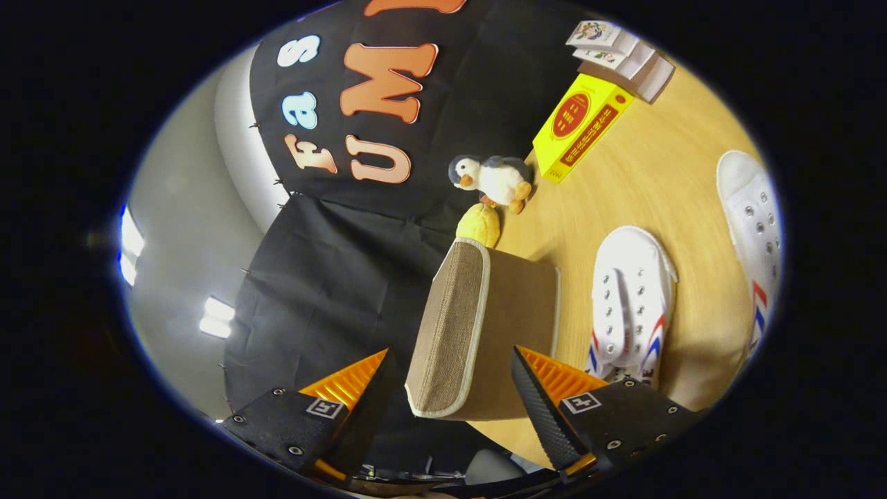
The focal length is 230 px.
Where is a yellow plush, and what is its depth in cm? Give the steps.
Position in the image: (479, 224)
Opposite edges: (462, 217), (499, 230)
Apparent size = sqrt((499 - 462)^2 + (230 - 217)^2) = 39 px
Real size ≈ 11.2 cm
Depth = focal length * real size / apparent size = 230 * 11.2 / 39 = 66.1 cm
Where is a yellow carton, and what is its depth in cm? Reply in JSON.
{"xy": [577, 118], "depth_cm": 27.2}
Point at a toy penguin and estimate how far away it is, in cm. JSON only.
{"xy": [497, 177], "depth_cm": 50.0}
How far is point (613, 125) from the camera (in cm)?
22.4
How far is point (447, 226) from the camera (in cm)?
118.1
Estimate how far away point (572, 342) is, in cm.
22.4
